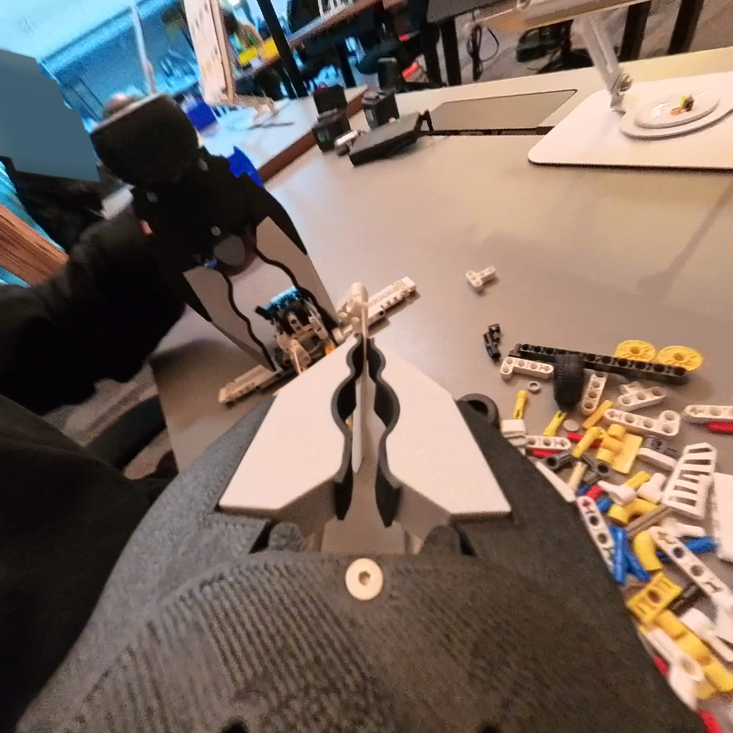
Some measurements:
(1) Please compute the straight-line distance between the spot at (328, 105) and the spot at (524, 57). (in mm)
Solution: 2777 millimetres
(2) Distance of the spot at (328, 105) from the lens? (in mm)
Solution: 657 millimetres
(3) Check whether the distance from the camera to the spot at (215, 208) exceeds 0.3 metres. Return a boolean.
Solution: false
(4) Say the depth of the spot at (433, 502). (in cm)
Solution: 6.5 centimetres
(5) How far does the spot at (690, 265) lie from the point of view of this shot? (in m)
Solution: 0.222 metres
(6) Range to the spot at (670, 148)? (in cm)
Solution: 29.0 centimetres
